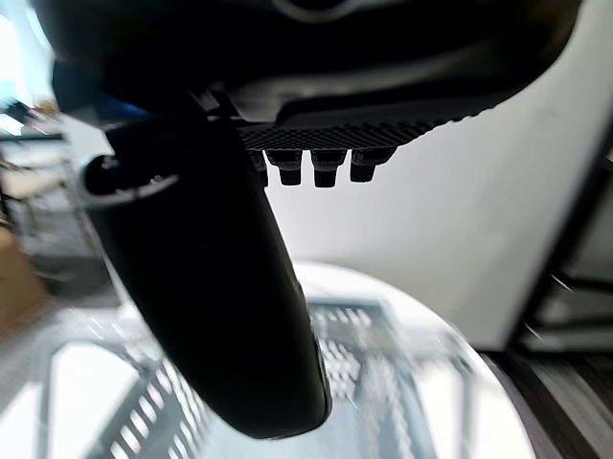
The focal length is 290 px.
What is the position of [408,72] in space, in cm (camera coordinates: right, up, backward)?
(1.9, 3.0, -5.3)

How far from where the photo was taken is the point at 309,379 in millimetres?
65

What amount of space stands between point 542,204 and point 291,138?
874 mm

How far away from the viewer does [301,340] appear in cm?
6.2

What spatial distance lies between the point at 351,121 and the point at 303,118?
12 mm

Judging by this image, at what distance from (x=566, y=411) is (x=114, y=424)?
1.097 metres

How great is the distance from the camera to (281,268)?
0.199 ft

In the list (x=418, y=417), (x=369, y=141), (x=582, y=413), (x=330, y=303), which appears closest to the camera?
(x=369, y=141)

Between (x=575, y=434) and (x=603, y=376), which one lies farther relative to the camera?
(x=603, y=376)

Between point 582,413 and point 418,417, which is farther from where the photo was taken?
point 582,413

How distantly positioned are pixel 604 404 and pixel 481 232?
0.631 metres

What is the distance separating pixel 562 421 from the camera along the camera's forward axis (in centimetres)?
77.1

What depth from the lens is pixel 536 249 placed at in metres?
0.778

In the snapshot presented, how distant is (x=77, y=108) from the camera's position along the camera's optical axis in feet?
0.154

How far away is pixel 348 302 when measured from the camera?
0.353 metres

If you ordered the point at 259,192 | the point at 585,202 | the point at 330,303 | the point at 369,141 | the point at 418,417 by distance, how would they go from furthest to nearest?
the point at 585,202, the point at 330,303, the point at 418,417, the point at 369,141, the point at 259,192

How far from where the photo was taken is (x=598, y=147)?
625 millimetres

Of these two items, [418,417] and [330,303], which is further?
[330,303]

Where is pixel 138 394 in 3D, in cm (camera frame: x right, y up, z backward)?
(-15.0, -13.9, -25.6)

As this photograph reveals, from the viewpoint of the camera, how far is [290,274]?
0.215 ft

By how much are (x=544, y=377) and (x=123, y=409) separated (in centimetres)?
114.3

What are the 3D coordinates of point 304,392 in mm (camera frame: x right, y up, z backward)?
(-1, -35, -65)

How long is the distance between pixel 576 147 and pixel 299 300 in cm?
88.4
